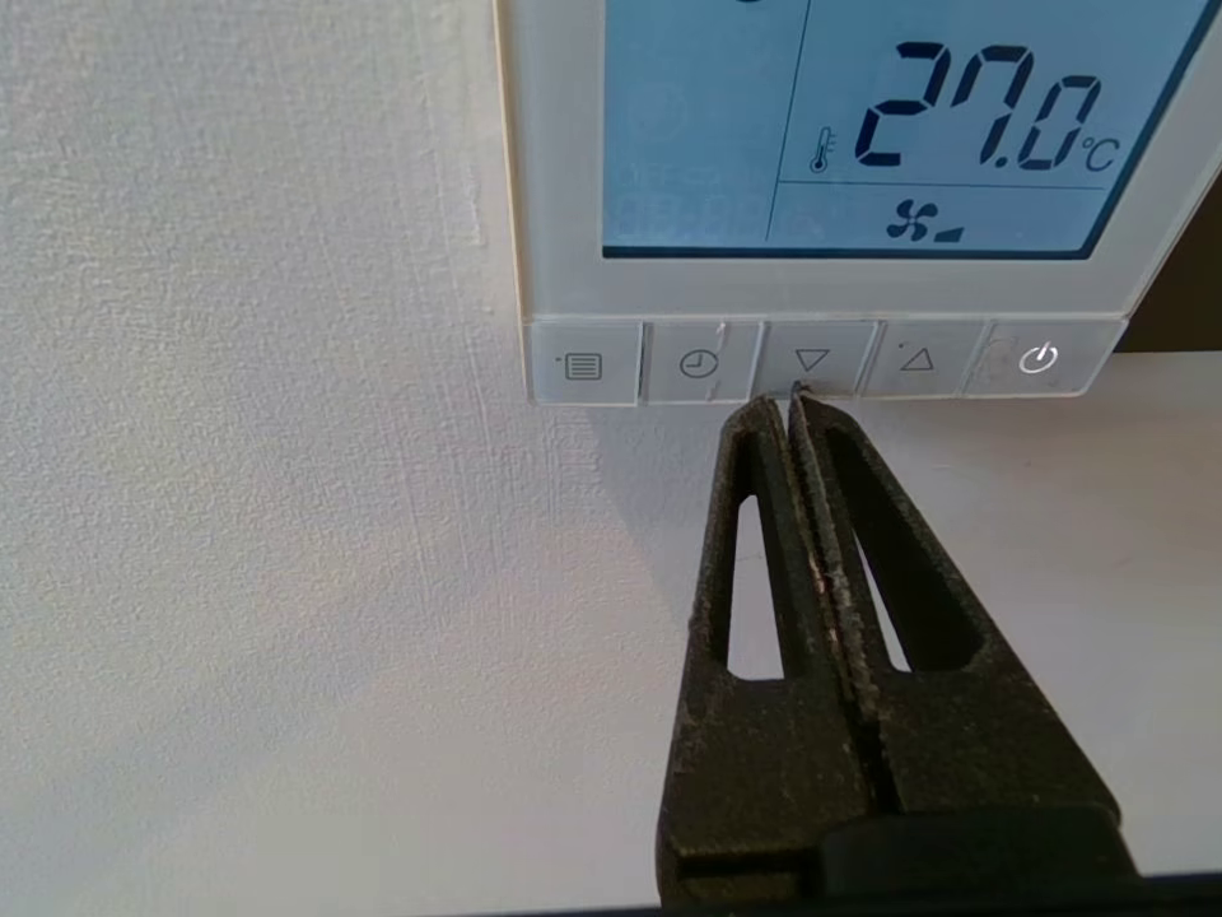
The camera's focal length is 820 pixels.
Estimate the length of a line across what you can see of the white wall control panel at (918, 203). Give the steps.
Actual size ≈ 8.4 cm
Endpoints: (513, 203), (1199, 203)
Size in pixels = 1199 - 513 = 686 px
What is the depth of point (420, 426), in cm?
13.9
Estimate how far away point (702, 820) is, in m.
0.070
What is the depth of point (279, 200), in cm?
10.8
